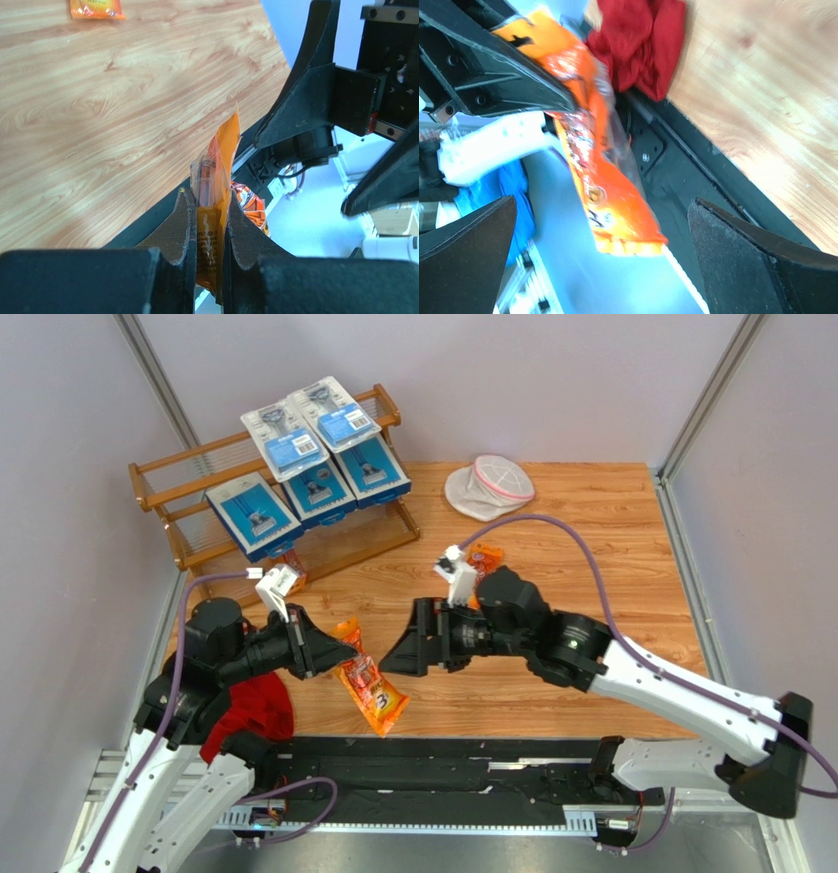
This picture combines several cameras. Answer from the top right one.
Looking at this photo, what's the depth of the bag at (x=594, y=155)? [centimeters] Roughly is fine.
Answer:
18 cm.
